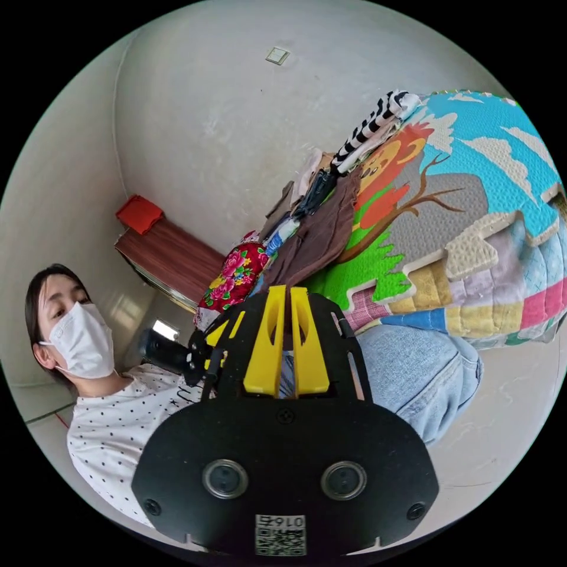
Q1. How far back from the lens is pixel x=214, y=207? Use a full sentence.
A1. Measured from the camera, pixel x=214, y=207 is 187 centimetres away.

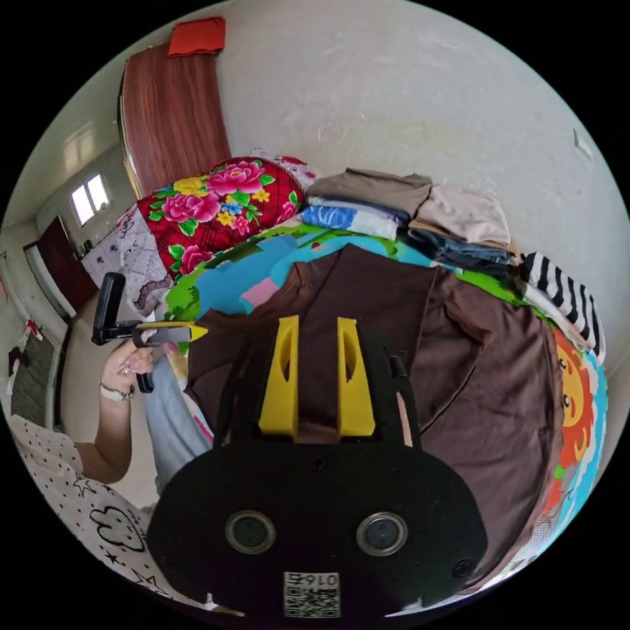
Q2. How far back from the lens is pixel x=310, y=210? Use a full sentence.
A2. Measured from the camera, pixel x=310, y=210 is 83 centimetres away.

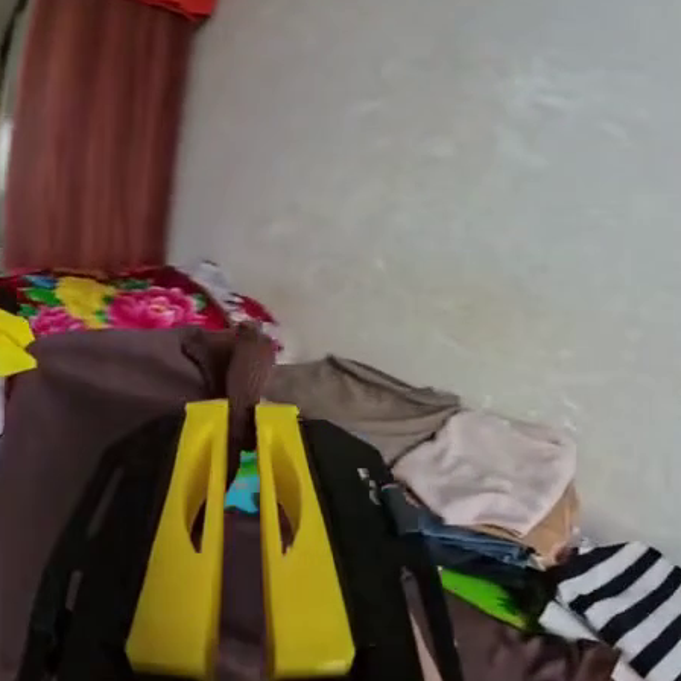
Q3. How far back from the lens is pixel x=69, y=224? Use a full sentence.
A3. Measured from the camera, pixel x=69, y=224 is 175 centimetres away.

